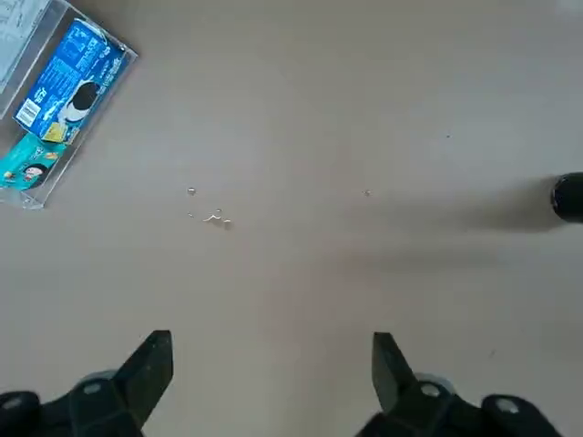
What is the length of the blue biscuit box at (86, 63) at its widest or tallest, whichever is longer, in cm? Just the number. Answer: 17.9
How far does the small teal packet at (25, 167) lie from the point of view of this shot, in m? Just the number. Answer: 0.545
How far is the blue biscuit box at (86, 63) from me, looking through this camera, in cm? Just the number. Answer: 51.1
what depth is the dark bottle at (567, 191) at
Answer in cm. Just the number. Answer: 56.5
